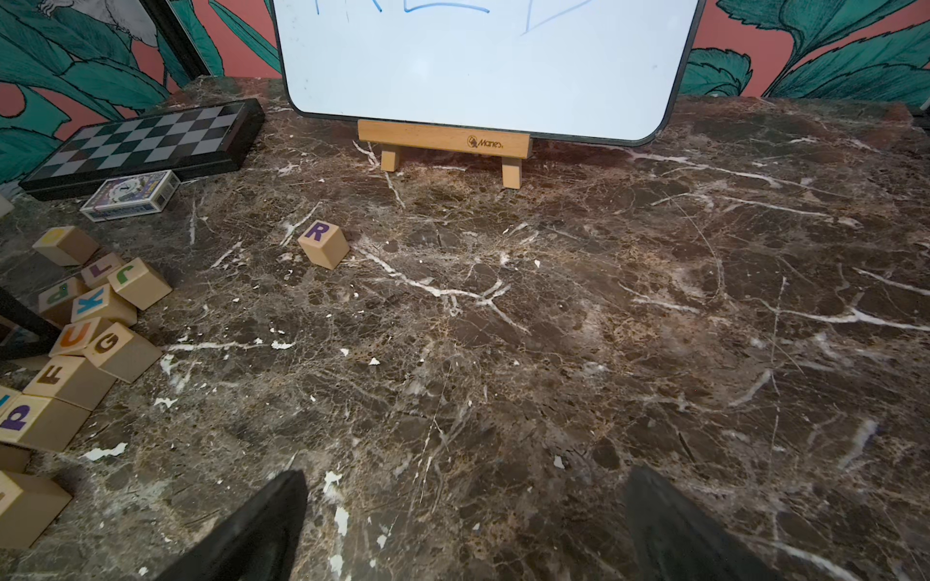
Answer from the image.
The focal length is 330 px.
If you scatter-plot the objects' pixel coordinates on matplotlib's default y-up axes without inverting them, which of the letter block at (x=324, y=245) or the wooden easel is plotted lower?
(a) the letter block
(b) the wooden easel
(b)
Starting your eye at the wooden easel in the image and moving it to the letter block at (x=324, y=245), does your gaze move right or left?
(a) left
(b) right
(a)
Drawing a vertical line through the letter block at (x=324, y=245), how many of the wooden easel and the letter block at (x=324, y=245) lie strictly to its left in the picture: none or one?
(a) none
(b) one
(a)
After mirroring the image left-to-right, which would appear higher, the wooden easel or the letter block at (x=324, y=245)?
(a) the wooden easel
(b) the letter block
(a)
